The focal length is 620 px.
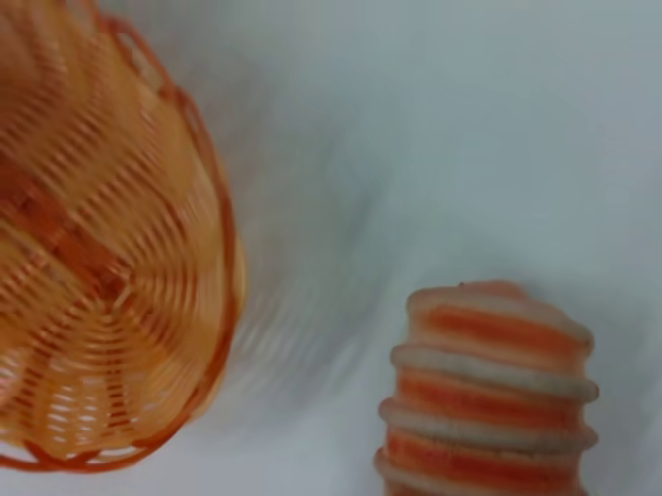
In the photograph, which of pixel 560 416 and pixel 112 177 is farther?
pixel 112 177

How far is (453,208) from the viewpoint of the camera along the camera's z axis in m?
0.215

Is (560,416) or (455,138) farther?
(455,138)

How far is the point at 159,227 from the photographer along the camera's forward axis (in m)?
0.206

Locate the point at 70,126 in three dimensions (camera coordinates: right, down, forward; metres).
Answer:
(-0.089, -0.041, 0.211)

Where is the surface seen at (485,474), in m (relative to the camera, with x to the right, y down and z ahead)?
(0.040, 0.061, 0.170)

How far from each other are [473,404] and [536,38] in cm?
12.7

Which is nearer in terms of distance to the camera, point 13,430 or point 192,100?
point 13,430

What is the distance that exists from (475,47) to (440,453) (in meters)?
0.136

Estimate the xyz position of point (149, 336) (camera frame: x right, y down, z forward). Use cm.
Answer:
(-6.0, 2.8, 20.2)

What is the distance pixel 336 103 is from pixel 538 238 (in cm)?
8.4

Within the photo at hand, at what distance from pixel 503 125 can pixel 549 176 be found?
23 mm

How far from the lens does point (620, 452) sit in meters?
0.202

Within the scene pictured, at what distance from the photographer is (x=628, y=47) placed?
0.213 metres

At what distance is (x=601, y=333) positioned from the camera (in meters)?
0.206

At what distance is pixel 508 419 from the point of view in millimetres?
171

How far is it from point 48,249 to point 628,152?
0.195m

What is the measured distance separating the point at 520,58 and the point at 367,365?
0.118 metres

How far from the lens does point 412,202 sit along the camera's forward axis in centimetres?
21.6

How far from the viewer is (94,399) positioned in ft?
0.643

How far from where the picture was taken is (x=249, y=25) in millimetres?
229
